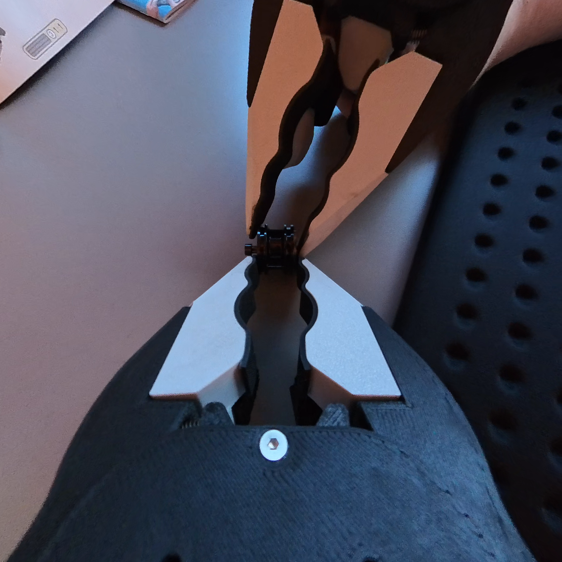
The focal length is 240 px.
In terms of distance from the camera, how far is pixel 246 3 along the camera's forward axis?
0.773 feet

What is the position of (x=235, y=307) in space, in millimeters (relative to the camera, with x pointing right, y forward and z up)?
(-18, 94, -11)

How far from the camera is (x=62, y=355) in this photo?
0.488ft

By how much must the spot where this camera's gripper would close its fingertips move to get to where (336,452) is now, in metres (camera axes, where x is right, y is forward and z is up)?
(0.012, -0.104, -0.050)

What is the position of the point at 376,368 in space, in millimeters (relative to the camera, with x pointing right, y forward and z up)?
(28, 70, -26)

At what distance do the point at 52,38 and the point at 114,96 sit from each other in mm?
89

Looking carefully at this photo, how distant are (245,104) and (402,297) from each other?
7.76 inches

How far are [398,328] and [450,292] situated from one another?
32 mm

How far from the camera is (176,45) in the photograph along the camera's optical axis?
22.5 cm

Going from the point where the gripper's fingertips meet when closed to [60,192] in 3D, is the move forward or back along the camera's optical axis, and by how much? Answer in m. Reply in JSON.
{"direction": "forward", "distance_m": 0.032}

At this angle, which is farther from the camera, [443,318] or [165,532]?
[443,318]

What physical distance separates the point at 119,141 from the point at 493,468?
313 mm

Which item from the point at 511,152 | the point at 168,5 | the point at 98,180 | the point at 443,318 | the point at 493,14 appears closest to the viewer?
the point at 493,14

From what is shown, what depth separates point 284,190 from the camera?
0.173m

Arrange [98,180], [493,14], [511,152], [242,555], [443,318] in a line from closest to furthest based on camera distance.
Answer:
[242,555], [493,14], [443,318], [511,152], [98,180]

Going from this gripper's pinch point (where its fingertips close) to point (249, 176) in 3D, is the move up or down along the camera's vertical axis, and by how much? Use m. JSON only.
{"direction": "up", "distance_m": 0.043}

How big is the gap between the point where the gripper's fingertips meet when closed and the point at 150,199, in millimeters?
112

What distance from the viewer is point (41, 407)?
0.141 metres

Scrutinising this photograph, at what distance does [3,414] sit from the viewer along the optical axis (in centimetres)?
14.1

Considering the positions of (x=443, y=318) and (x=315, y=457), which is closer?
(x=315, y=457)

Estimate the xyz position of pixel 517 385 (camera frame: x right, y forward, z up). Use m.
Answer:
(0.110, 0.110, -0.049)

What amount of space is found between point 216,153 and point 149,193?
0.198 feet

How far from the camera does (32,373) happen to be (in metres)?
0.147

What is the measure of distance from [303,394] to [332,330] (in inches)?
2.70

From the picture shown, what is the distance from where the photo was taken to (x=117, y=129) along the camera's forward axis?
199 millimetres

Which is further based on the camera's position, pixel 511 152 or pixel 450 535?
pixel 511 152

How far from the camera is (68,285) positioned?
0.162 m
